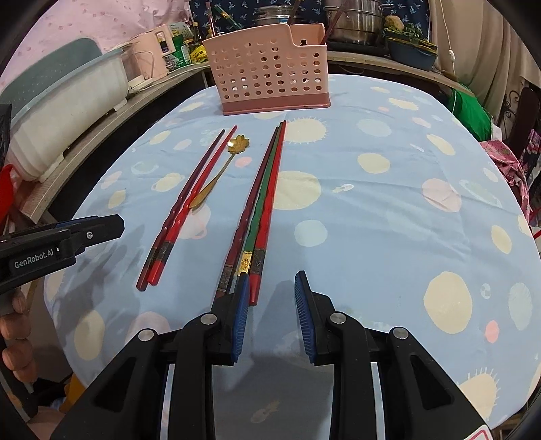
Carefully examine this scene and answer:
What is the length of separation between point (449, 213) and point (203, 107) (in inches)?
18.08

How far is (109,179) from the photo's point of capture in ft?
0.896

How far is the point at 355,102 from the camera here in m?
0.290

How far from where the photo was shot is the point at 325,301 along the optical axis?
0.272ft

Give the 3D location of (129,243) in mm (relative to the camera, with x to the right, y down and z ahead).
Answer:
(-145, 16, 177)

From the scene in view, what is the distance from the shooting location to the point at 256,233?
156 millimetres

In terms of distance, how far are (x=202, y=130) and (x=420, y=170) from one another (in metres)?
0.309

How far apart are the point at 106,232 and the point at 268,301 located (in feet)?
0.423

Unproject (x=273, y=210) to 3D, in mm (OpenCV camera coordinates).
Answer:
(1, -14, 172)

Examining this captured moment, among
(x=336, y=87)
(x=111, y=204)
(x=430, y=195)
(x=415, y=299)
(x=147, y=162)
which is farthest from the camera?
(x=336, y=87)

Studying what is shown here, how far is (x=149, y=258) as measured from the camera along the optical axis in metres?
0.156

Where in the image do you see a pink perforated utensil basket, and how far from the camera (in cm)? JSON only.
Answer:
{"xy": [271, 81], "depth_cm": 26.2}

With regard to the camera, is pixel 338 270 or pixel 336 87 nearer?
pixel 338 270

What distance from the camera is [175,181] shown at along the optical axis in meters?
0.223

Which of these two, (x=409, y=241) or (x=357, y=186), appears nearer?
(x=409, y=241)

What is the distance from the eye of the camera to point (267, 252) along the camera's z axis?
0.490 ft

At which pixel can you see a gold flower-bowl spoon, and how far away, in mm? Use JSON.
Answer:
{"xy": [220, 172], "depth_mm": 216}

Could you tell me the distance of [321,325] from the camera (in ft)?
0.228

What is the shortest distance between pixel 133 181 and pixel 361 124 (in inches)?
12.76
